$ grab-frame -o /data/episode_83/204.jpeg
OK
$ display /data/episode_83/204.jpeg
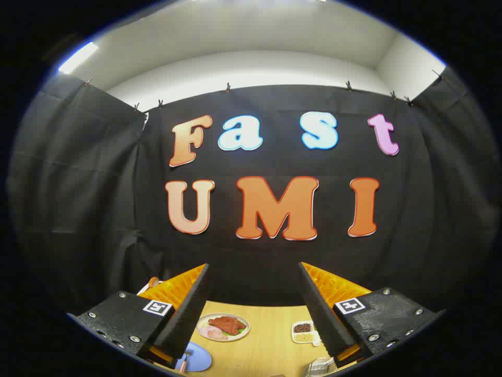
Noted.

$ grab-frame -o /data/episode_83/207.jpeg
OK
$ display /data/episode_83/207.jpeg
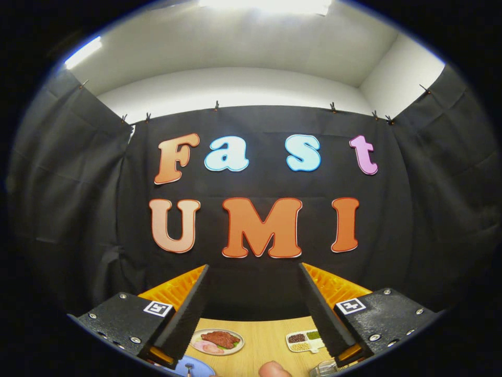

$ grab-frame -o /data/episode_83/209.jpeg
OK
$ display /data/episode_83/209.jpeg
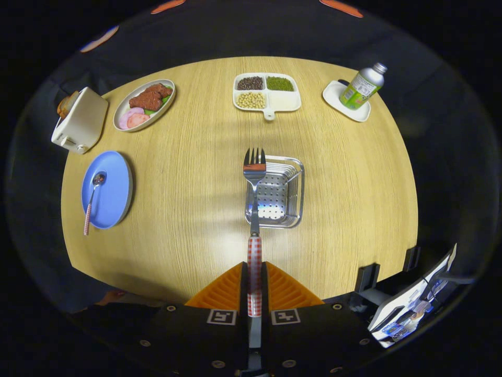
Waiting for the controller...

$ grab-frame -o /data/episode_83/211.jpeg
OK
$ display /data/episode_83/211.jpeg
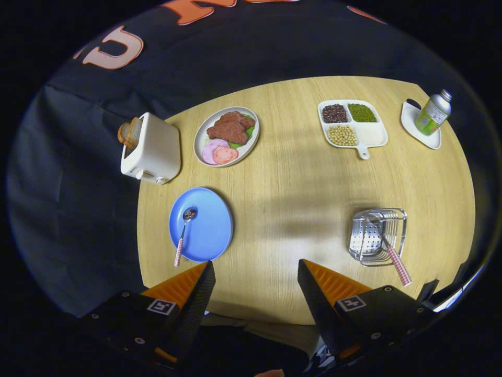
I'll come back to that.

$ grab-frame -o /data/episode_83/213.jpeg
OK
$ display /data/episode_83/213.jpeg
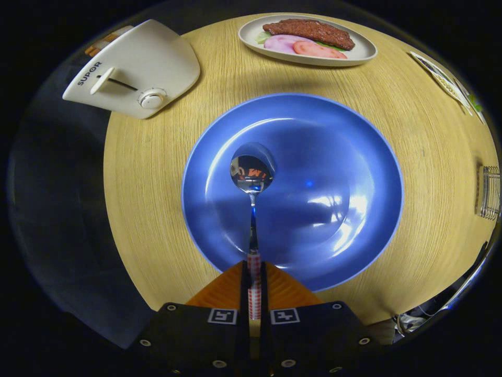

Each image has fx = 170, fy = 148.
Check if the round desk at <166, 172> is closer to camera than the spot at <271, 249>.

No

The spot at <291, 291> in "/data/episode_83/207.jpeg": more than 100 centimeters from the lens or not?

No

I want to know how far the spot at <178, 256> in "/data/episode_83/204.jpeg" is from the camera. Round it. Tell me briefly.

83 centimeters from the camera.

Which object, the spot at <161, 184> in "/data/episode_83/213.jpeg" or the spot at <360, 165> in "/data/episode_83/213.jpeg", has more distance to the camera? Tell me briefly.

That would be the spot at <161, 184> in "/data/episode_83/213.jpeg".

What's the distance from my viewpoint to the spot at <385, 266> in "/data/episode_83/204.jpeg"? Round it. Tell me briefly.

About 58 centimeters from the camera.

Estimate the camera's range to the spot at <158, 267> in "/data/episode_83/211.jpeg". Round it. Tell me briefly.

Looks like 47 centimeters.

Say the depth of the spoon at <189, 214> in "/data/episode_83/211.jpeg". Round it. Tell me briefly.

About 42 centimeters from the camera.

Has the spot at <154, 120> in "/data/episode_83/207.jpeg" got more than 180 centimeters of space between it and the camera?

No

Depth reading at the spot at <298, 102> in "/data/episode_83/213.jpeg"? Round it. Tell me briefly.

Its depth is about 13 centimeters.

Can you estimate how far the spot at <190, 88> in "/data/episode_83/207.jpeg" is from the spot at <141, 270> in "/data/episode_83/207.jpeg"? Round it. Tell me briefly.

Around 149 centimeters.

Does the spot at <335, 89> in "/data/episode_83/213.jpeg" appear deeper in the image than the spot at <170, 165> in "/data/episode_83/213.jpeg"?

No

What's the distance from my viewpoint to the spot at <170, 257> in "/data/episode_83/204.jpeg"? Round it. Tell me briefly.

I'd say 85 centimeters.

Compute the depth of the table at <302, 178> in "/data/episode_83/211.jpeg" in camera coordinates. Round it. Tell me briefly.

I'd say 35 centimeters.

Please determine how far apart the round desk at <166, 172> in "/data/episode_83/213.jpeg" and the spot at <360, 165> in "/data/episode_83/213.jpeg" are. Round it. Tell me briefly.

Approximately 22 centimeters.

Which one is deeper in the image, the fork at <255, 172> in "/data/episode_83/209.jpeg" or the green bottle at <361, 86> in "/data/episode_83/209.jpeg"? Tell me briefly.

The green bottle is more distant.

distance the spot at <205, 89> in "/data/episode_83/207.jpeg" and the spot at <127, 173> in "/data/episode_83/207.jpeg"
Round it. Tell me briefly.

My estimate is 87 centimeters.

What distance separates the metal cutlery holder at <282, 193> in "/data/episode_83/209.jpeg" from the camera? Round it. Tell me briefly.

It's roughly 31 centimeters from the lens.

